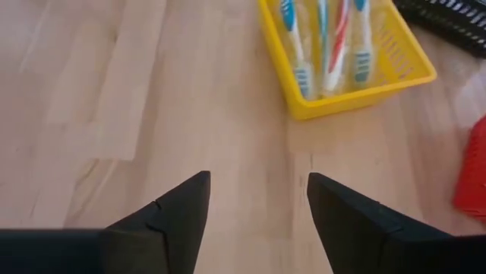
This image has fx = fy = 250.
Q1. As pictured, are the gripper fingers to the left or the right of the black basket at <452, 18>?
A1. left

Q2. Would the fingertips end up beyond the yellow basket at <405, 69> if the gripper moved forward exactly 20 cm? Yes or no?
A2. yes

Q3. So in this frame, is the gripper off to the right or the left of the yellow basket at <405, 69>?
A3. left

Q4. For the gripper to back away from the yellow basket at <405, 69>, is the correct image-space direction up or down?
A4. down

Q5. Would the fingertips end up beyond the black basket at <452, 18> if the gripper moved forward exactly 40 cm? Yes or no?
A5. yes

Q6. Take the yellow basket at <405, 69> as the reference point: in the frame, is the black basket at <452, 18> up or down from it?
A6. up

